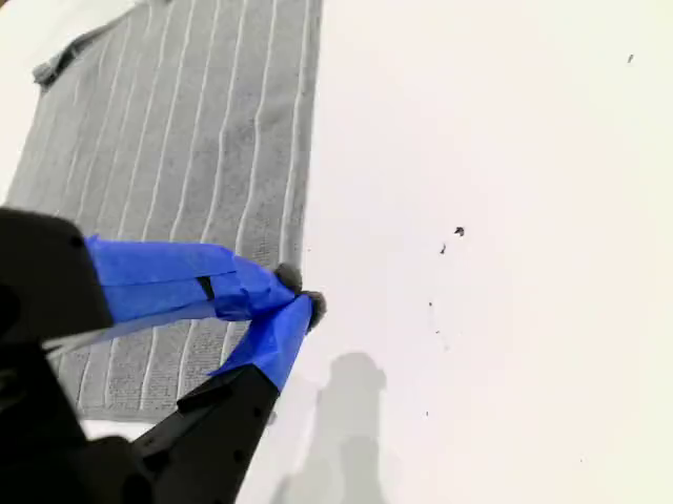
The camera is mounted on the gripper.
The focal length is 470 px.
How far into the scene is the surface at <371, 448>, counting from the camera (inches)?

6.6

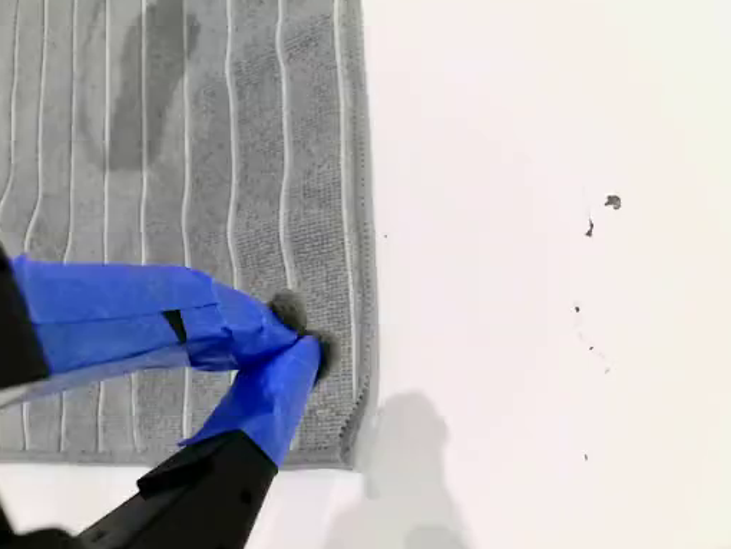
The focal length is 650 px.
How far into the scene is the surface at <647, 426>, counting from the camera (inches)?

6.1

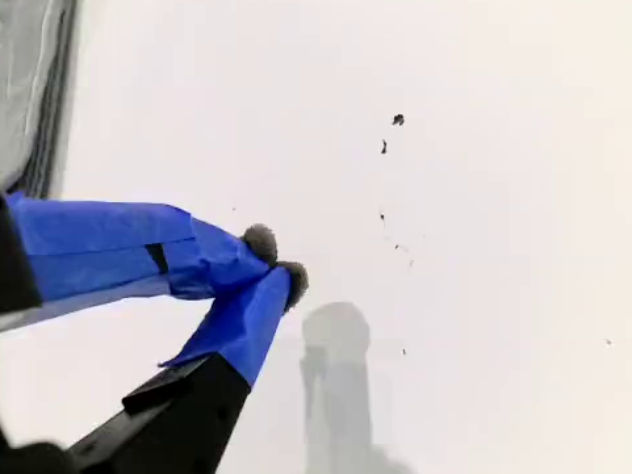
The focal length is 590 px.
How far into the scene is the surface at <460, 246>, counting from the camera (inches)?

5.7

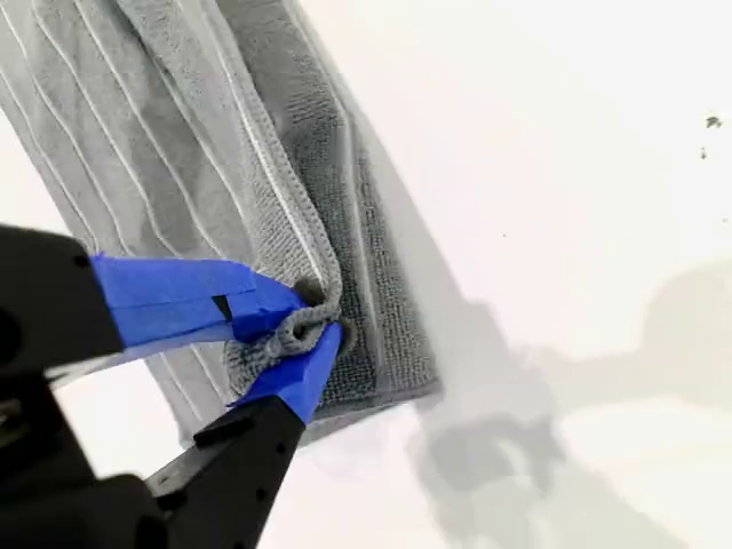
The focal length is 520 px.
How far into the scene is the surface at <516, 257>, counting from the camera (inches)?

7.4

